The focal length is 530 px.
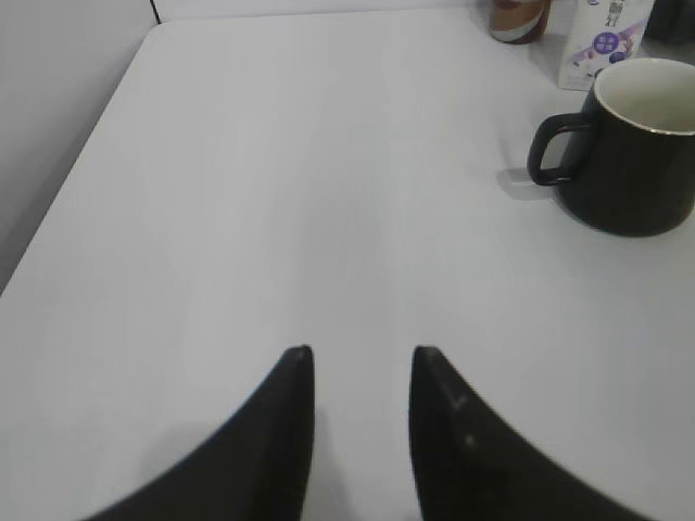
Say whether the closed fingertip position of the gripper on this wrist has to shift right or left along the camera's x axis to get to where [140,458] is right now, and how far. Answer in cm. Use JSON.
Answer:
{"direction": "left", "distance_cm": 11.0}

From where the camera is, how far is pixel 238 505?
0.063 m

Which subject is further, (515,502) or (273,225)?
(273,225)

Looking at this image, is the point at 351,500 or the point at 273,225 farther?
the point at 273,225

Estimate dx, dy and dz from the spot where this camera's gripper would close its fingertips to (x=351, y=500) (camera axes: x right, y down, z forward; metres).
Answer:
(-0.001, 0.090, 0.140)

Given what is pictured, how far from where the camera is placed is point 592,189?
35.0 cm

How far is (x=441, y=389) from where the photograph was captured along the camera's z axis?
9.6cm

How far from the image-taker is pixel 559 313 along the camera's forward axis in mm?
323

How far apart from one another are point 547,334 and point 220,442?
27.2 cm

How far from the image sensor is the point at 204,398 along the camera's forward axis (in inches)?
11.77

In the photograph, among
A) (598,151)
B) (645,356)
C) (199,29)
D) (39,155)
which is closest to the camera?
(645,356)

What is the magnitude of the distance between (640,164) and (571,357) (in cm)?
12.2

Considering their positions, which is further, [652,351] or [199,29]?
[199,29]

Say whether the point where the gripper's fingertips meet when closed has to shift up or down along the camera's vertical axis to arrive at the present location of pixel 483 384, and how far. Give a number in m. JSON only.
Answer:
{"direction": "down", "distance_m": 0.043}

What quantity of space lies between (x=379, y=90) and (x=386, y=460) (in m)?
0.337

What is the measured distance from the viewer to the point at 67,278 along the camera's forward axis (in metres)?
0.363

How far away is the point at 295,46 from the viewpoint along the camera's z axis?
1.821ft

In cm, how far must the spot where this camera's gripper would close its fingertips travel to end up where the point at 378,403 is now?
18.0

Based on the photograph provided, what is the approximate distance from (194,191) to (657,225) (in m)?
0.327

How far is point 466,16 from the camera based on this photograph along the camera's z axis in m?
0.577

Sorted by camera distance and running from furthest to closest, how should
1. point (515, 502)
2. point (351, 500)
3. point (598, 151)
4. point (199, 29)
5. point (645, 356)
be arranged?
point (199, 29) > point (598, 151) > point (645, 356) > point (351, 500) > point (515, 502)

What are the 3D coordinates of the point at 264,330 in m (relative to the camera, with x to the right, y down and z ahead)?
(-0.051, 0.054, 0.326)

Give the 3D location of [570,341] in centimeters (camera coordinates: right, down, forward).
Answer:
(12.9, 5.7, 31.0)

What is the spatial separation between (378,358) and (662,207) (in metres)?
0.204

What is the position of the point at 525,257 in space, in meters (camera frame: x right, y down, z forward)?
(0.117, 0.010, 0.353)

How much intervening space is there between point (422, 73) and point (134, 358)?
1.176ft

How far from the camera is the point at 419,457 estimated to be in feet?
0.344
